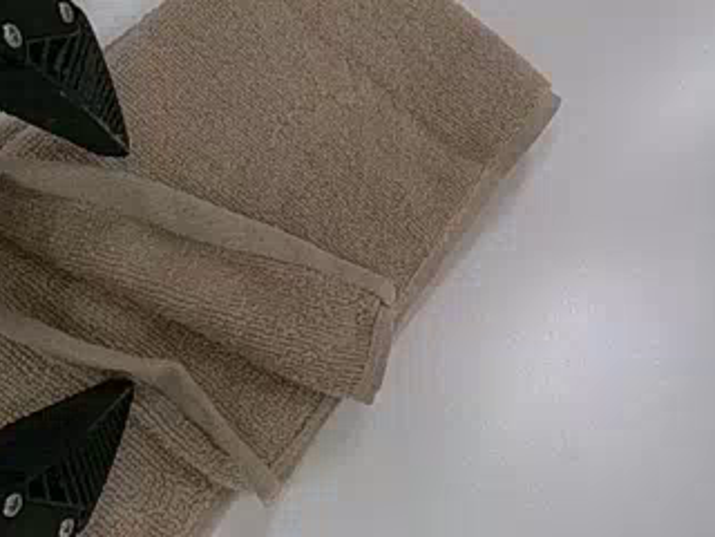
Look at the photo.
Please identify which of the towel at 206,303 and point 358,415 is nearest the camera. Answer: The towel at 206,303, it seems.
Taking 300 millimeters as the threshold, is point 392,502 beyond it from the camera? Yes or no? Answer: No
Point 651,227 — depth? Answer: Maybe 310 millimeters.
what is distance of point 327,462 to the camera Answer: Somewhere near 205 millimeters.
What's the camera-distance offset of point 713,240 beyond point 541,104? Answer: Point 713,240 is farther by 69 millimeters.
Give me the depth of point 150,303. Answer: 184 millimeters, roughly.
